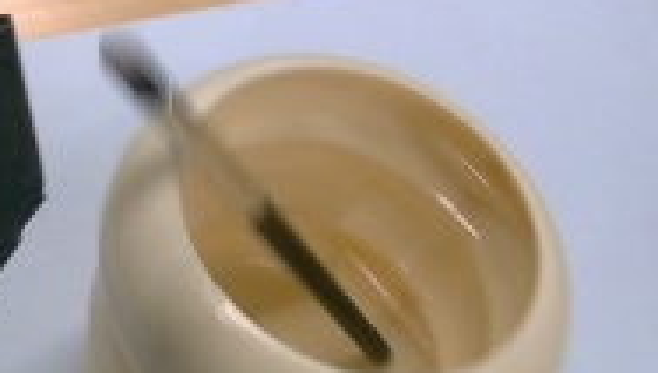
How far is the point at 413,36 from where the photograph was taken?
35.9 cm

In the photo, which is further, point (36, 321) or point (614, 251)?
point (614, 251)

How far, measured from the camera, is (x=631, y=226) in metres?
0.32

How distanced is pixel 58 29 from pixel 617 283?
252mm

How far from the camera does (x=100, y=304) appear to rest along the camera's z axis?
0.553ft

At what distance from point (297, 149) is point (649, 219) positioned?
201 millimetres

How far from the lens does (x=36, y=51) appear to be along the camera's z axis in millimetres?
287

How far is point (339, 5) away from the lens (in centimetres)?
35.7

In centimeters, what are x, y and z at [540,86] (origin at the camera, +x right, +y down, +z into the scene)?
(10.2, -4.9, 36.5)

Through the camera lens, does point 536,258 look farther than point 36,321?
No

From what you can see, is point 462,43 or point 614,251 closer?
point 614,251

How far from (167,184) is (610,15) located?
0.35 metres

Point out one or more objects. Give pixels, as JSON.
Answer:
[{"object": "stick", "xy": [248, 209]}]

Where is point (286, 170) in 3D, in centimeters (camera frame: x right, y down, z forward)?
(-1.1, -0.4, 19.7)

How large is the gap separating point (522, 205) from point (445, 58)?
0.20 m

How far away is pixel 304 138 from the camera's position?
0.633ft

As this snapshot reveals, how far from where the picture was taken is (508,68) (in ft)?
1.20

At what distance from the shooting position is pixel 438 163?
19.3 centimetres
